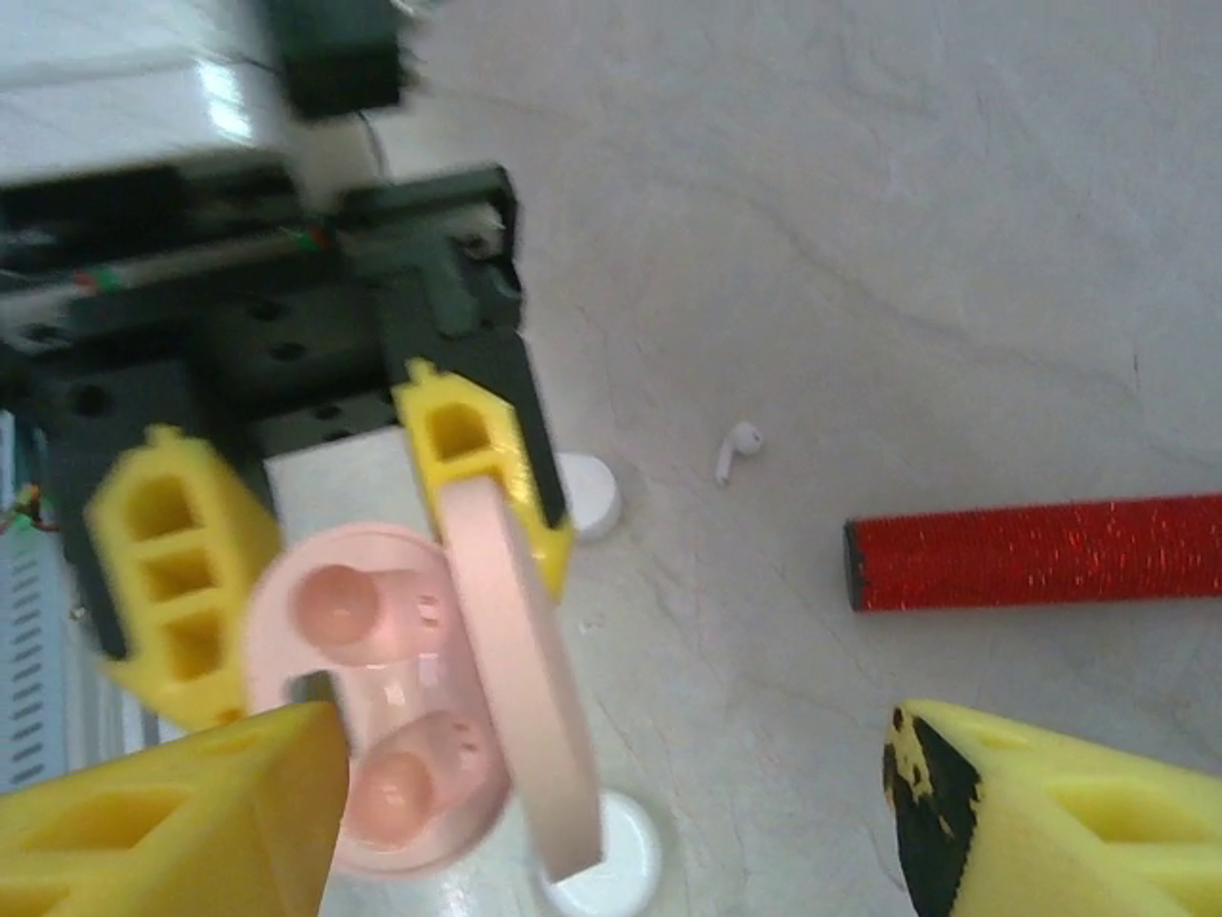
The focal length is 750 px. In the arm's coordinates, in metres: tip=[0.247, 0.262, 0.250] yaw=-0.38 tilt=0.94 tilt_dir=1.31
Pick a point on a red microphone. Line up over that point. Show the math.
Red microphone: pixel (1032, 554)
Spot straight below the gripper: (706, 812)
Offset right in the image ≈ 0.133 m
Offset up in the image ≈ 0.088 m
Image right, in the arm's axes = (cos(yaw), sin(yaw)) = (cos(-0.38), sin(-0.38)) = (0.929, -0.371)
Image up, in the arm's axes = (-sin(yaw), cos(yaw)) = (0.371, 0.929)
Move = offset right · image right + offset up · image up = 0.133 · (0.929, -0.371) + 0.088 · (0.371, 0.929) = (0.156, 0.032) m
Goal = tip + move = (0.247, 0.262) + (0.156, 0.032) = (0.403, 0.294) m
Distance to move = √(0.156² + 0.032²) = 0.159 m
Lined up before the move (within 0.02 m)? 0.159 ≥ 0.02, so no
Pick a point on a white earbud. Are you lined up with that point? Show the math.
White earbud: pixel (739, 446)
Spot straight below the gripper: (706, 812)
Offset right in the image ≈ 0.028 m
Offset up in the image ≈ 0.162 m
Image right, in the arm's axes = (cos(yaw), sin(yaw)) = (cos(-0.38), sin(-0.38)) = (0.929, -0.371)
Image up, in the arm's axes = (-sin(yaw), cos(yaw)) = (0.371, 0.929)
Move = offset right · image right + offset up · image up = 0.028 · (0.929, -0.371) + 0.162 · (0.371, 0.929) = (0.086, 0.140) m
Goal = tip + move = (0.247, 0.262) + (0.086, 0.140) = (0.333, 0.402) m
Distance to move = √(0.086² + 0.140²) = 0.164 m
Lined up (within 0.02 m)? 0.164 ≥ 0.02, so no
